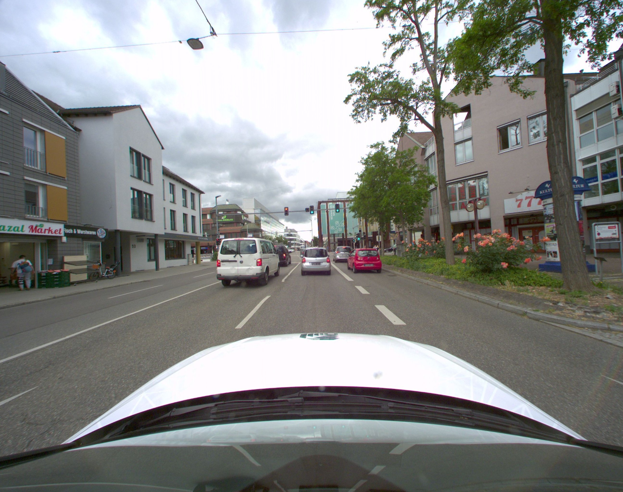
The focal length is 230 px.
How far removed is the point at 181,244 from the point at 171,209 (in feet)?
16.2

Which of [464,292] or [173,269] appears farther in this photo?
[173,269]

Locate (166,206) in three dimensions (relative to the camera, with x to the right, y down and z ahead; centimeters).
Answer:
(-1689, -427, 2631)

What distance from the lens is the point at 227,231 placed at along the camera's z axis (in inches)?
2616

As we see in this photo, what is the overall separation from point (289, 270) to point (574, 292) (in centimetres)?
1299

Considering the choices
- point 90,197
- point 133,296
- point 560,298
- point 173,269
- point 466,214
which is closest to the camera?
point 560,298

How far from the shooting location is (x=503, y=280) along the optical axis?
7.38 metres

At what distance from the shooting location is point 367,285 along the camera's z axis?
9.08 meters

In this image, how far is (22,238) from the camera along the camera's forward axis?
36.3 feet

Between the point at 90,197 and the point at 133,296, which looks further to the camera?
the point at 90,197

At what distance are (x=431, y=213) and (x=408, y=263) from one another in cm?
1476

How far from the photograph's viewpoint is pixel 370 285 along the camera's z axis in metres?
9.09

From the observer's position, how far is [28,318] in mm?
6161

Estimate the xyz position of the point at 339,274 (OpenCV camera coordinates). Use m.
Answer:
(1.29, 1.64, 13.00)

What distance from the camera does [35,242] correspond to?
1209cm

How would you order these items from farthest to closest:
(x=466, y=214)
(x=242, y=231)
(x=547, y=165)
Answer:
(x=242, y=231)
(x=466, y=214)
(x=547, y=165)

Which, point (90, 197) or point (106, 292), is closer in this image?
point (106, 292)

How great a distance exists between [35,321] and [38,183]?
1049cm

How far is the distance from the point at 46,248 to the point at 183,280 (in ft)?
23.7

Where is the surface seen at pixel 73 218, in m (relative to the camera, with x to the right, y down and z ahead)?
(-13.97, -1.48, 13.43)

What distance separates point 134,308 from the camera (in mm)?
6547

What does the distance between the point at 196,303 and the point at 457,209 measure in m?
23.3

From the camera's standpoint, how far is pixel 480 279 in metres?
8.05
